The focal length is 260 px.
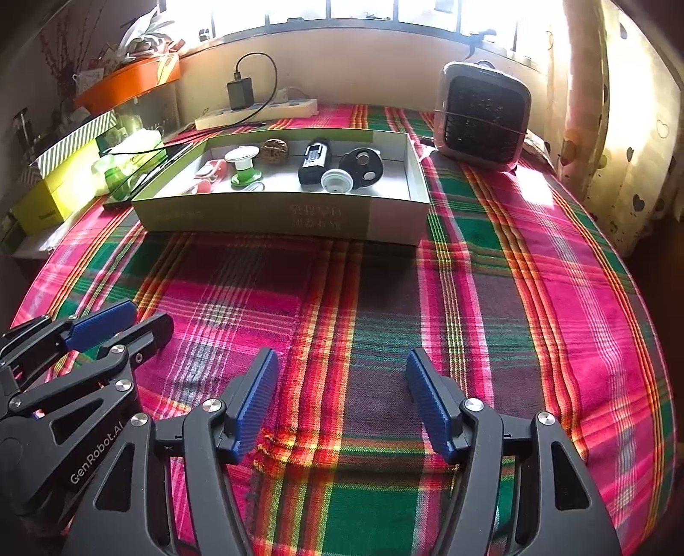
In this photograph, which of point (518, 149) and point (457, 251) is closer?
point (457, 251)

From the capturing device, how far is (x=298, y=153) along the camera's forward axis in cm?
26.6

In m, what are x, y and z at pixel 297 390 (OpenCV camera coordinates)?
(-0.020, 0.048, 0.114)

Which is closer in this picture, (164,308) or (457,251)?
(164,308)

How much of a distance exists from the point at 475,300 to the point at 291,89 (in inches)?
21.02

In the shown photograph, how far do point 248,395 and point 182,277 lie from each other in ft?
0.394

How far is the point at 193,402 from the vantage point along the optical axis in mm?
107

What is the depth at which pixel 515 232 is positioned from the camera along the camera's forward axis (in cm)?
19.2

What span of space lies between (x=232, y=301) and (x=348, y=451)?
104 mm

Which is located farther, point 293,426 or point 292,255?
point 292,255

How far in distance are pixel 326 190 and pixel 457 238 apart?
11.6 cm

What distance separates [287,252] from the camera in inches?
6.78

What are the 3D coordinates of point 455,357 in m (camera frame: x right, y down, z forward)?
(0.060, 0.036, 0.124)

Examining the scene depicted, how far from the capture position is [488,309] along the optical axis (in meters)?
0.142

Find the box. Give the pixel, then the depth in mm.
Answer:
(274,214), 166 mm

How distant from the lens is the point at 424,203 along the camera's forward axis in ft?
0.483

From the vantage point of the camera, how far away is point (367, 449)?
0.313 ft

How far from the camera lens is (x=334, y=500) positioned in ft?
0.268
